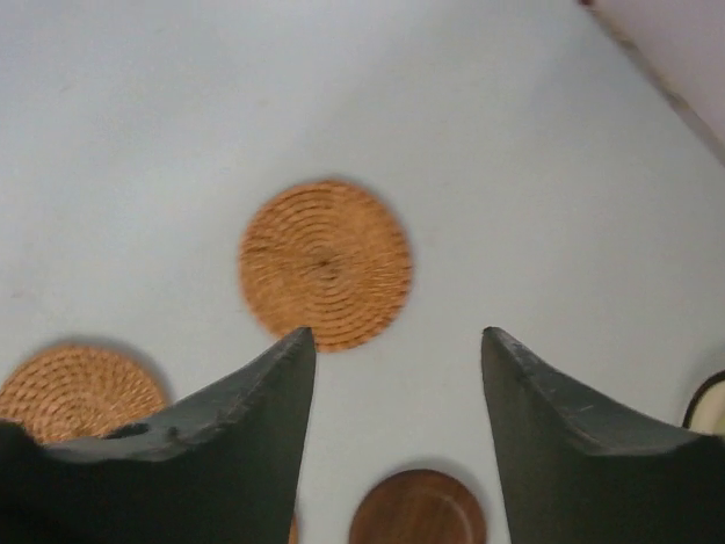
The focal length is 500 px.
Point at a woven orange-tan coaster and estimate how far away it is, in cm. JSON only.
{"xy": [325, 261], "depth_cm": 31.4}
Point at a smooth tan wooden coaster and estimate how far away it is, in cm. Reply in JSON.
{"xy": [418, 516], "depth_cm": 31.8}
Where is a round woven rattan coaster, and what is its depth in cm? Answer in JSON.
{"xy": [79, 391], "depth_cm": 28.8}
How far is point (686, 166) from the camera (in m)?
0.360
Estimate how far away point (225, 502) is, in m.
0.073
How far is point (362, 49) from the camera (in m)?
0.324
